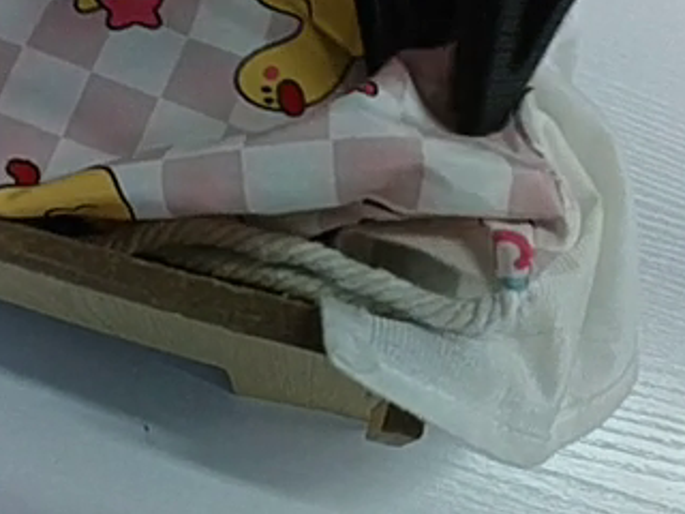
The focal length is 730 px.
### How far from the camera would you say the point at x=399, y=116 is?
~14.1 centimetres.

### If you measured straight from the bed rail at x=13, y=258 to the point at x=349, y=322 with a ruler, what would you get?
~7.2 centimetres.

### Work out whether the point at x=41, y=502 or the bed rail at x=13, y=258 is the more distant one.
The point at x=41, y=502.

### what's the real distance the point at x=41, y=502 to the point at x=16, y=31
~16.3 centimetres.

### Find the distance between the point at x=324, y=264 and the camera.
~14.1 centimetres.

